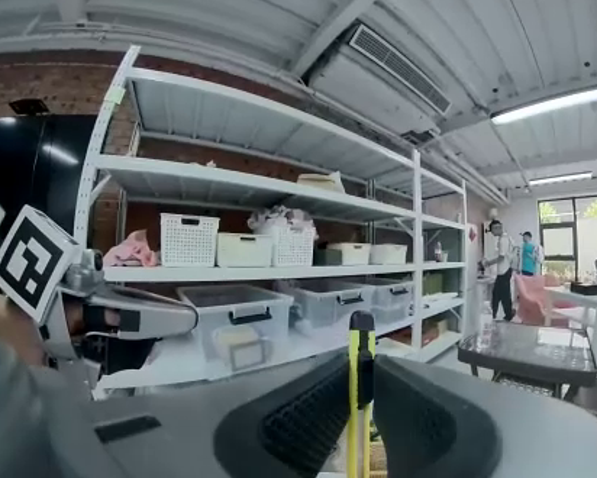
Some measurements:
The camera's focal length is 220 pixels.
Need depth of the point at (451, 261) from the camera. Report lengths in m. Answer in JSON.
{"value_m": 2.08}

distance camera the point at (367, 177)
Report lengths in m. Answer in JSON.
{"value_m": 2.06}

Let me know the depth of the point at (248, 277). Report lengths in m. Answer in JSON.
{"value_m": 0.99}

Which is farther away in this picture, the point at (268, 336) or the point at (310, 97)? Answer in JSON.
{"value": "point at (310, 97)"}

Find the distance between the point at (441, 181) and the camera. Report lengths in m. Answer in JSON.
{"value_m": 1.78}

